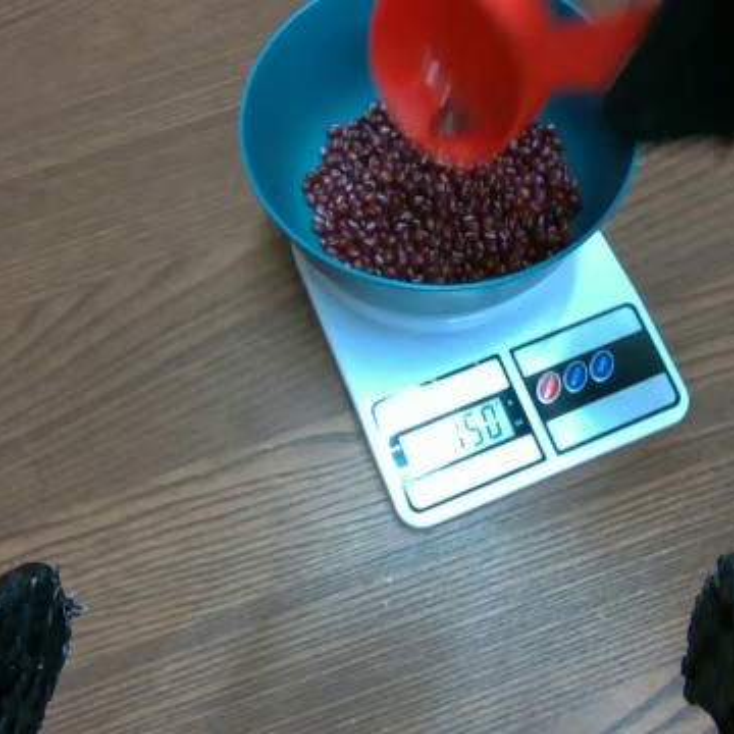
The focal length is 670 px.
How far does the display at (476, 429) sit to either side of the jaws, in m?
0.041 meters to the right
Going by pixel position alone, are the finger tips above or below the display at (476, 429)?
below
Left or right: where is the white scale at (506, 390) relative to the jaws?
right
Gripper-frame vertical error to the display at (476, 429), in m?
0.092 meters down
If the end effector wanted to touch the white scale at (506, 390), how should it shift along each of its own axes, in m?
0.056 meters to the right, 0.078 meters down, 0.212 meters forward
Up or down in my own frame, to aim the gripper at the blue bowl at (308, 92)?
up
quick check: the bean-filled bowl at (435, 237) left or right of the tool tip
right
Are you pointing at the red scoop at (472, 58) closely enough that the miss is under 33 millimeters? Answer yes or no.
no
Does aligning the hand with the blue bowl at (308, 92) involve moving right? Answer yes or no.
no
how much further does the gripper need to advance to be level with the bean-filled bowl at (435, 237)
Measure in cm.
22.9 centimeters
